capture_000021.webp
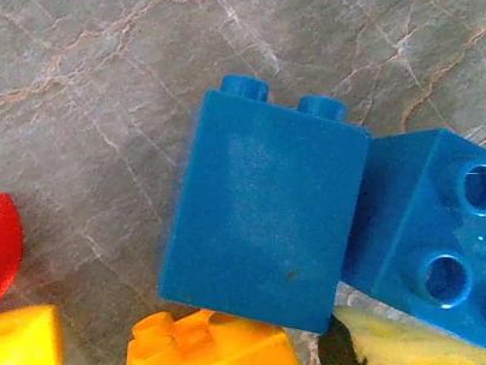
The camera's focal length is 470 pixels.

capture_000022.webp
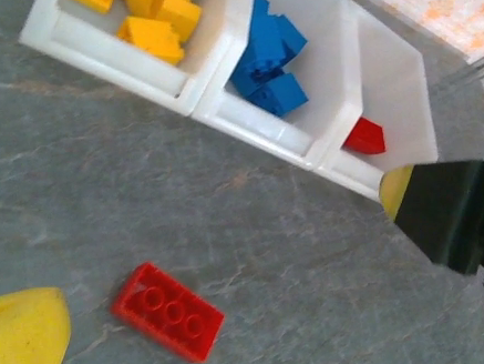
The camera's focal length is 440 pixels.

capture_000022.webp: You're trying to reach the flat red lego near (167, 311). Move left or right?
Left

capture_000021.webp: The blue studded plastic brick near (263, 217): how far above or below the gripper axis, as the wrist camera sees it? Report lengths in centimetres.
Up: 2.6 centimeters

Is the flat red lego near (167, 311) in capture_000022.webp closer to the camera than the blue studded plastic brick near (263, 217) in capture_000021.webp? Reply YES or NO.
NO

